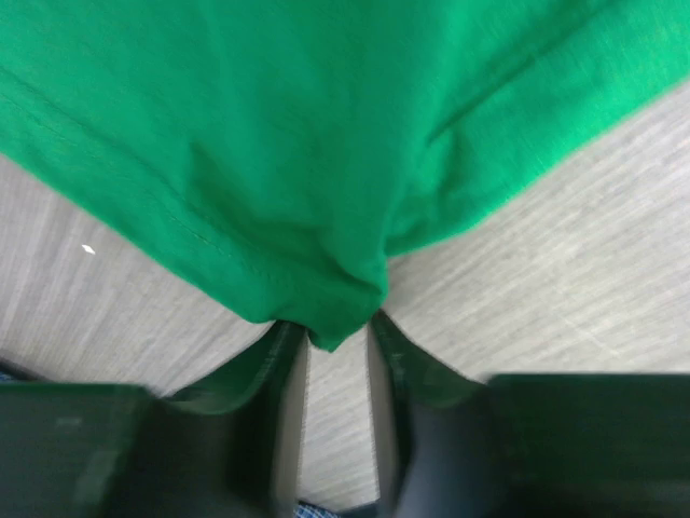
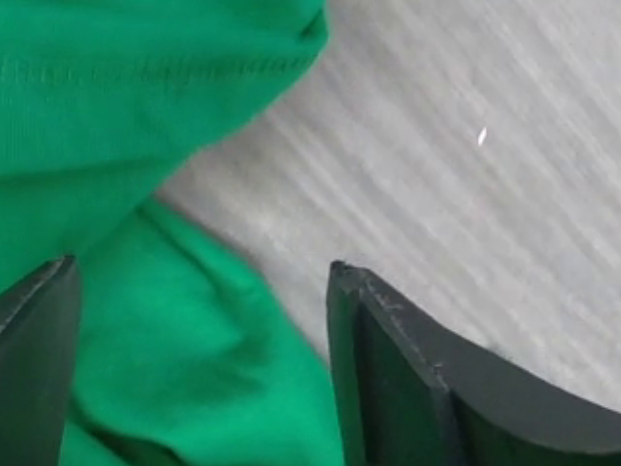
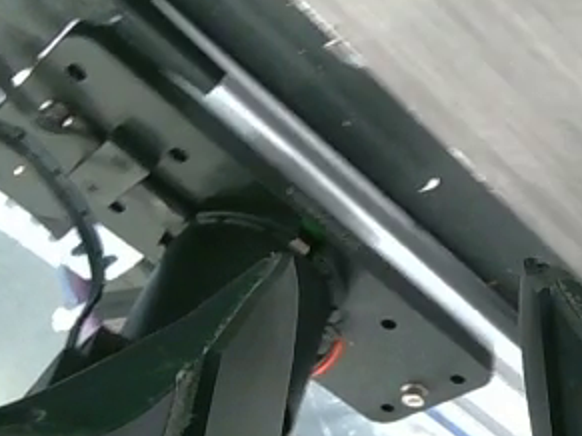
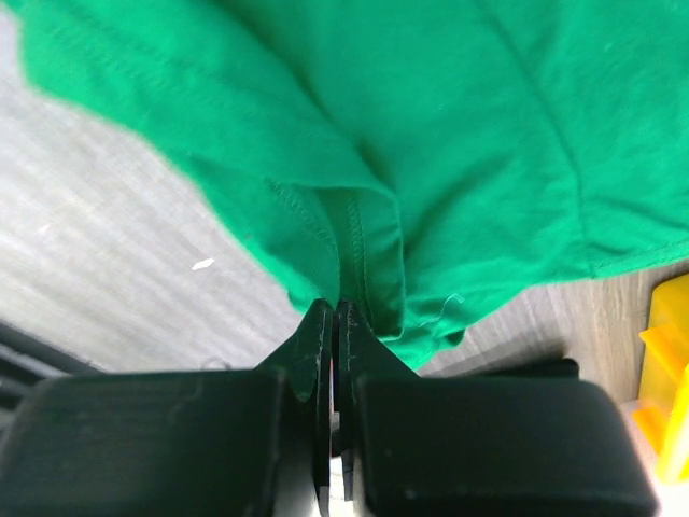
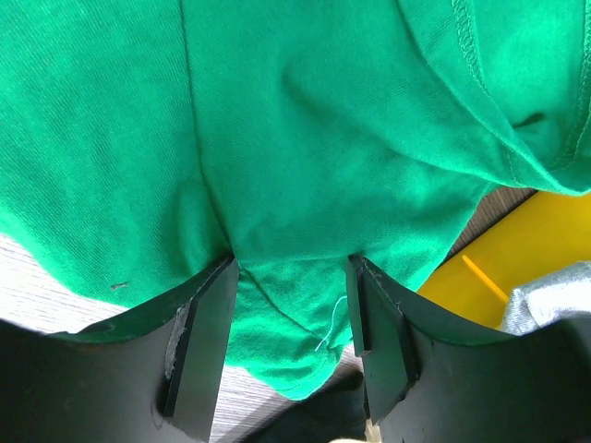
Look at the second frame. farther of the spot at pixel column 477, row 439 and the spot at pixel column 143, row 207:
the spot at pixel column 143, row 207
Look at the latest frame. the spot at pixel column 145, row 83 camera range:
10 centimetres
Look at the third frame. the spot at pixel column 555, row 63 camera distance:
21 centimetres
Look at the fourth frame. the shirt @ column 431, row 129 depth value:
14 centimetres
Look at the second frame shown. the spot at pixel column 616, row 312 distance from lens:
24 centimetres
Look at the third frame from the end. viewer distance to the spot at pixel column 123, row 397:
8 centimetres
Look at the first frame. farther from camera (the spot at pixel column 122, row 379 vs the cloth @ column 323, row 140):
the spot at pixel column 122, row 379
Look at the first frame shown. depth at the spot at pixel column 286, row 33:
9 centimetres
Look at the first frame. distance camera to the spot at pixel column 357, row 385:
19 centimetres
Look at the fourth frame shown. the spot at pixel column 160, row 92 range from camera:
12 centimetres
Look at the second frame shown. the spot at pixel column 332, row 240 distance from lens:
21 centimetres
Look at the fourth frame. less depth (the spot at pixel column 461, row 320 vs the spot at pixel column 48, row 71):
the spot at pixel column 48, row 71
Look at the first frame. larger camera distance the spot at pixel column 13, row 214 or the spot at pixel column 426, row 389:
the spot at pixel column 13, row 214
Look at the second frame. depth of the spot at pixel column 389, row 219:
21 centimetres
